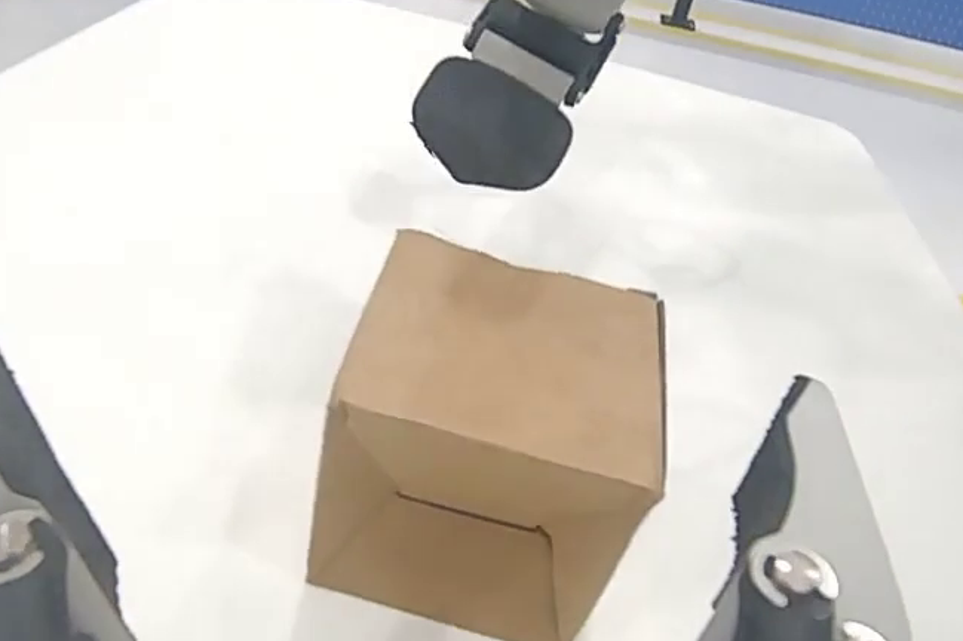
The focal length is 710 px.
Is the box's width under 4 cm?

Nope

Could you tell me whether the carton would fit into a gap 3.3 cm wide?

Nope

